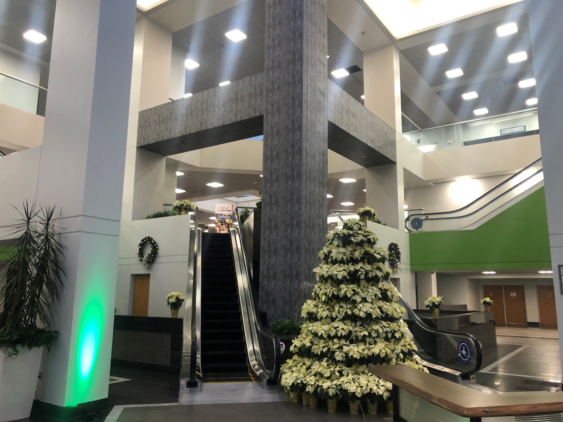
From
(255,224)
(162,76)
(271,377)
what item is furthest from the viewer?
(162,76)

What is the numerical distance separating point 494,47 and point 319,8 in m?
7.27

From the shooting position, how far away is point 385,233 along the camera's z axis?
1209 centimetres

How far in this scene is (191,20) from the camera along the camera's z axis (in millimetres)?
12742

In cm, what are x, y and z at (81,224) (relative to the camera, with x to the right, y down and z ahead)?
(-225, 15, 495)

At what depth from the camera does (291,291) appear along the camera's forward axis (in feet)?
27.4

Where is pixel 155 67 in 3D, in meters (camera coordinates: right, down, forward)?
(-3.70, -4.20, 12.90)

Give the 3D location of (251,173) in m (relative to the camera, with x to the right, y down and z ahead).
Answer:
(-1.08, -1.34, 15.70)

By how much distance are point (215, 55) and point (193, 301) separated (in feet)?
33.3

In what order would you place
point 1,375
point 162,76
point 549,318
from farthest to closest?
point 549,318 > point 162,76 > point 1,375

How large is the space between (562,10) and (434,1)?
9200 millimetres

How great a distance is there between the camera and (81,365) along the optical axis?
4801mm

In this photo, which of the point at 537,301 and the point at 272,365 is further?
the point at 537,301

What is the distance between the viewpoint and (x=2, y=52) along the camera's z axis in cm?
1400

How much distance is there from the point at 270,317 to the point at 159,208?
5.72 m

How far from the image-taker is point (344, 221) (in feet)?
19.3

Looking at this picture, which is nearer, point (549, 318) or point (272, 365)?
point (272, 365)

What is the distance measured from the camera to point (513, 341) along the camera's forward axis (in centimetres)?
1344

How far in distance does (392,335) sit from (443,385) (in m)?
1.99

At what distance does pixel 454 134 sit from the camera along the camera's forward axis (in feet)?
51.3

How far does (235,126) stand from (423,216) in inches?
262

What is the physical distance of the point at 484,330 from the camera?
1157cm
